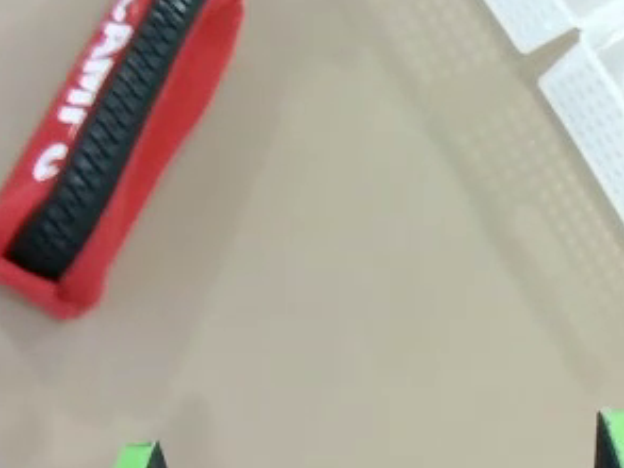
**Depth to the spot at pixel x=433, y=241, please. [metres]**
0.486

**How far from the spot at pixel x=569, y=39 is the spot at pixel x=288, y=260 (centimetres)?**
27.9

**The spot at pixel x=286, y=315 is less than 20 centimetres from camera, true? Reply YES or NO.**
NO

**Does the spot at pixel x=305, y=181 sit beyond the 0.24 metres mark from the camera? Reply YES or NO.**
YES

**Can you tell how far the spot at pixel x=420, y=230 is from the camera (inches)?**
19.1

